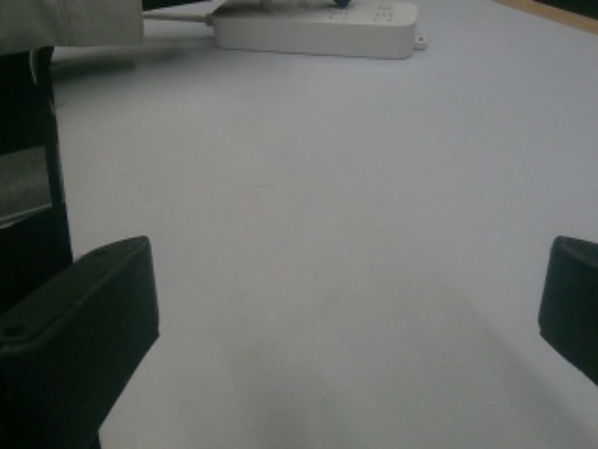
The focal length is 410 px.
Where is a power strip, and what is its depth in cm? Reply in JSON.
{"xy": [320, 27], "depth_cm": 37.5}
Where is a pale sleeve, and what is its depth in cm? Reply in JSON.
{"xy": [21, 23], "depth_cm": 31.3}
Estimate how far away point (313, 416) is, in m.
0.152
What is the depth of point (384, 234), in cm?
21.9
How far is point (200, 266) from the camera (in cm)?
20.7
